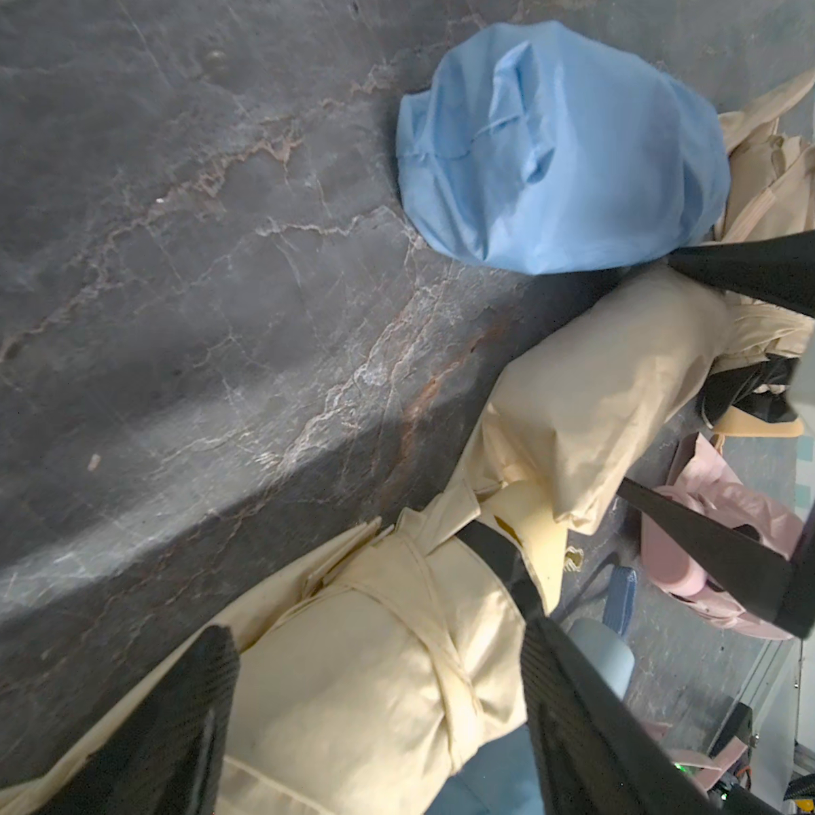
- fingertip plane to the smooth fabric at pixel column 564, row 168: 0.074 meters
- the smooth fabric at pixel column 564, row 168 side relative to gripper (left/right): right
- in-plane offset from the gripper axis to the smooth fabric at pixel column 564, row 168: right: 0.052 meters, up: 0.084 meters
